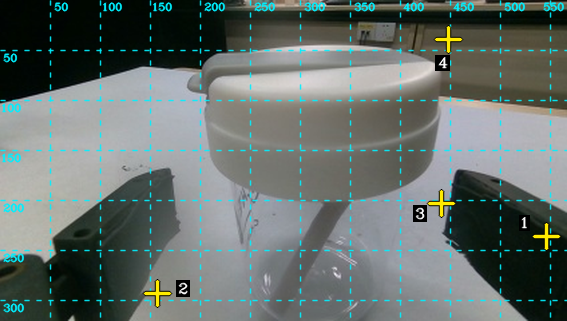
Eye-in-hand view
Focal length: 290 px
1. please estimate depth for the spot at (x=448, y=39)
Around 127.8 centimeters
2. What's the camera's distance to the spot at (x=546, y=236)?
Around 6.3 centimeters
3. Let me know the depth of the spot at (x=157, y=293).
Around 15.3 centimeters
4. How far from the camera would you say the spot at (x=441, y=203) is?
Around 20.7 centimeters
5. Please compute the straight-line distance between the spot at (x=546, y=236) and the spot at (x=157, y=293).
Around 16.2 centimeters
